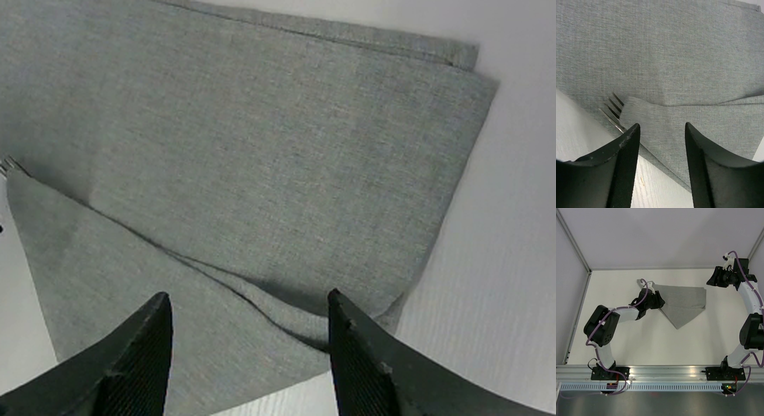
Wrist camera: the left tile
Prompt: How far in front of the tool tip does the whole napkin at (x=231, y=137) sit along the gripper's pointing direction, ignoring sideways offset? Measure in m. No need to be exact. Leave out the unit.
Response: 0.20

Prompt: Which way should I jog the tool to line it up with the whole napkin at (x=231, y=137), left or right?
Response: left

